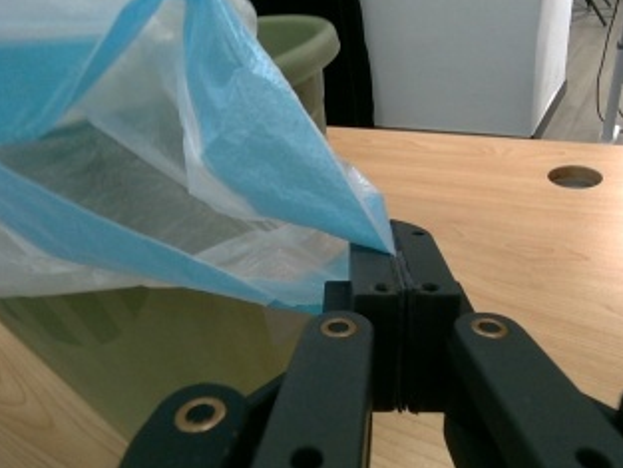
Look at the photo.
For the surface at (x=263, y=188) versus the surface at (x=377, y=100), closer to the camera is the surface at (x=263, y=188).
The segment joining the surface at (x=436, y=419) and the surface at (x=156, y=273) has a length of 7 inches.
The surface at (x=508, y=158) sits 18 inches from the camera.
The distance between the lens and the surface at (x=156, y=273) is 5 inches.
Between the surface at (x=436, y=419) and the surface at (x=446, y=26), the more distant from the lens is the surface at (x=446, y=26).
